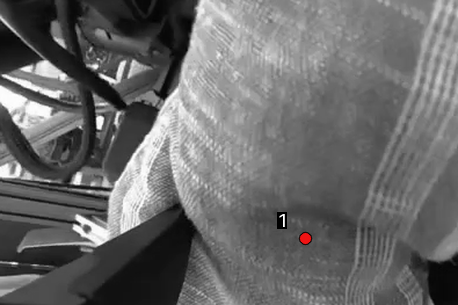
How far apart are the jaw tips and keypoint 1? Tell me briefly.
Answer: About 30 mm.
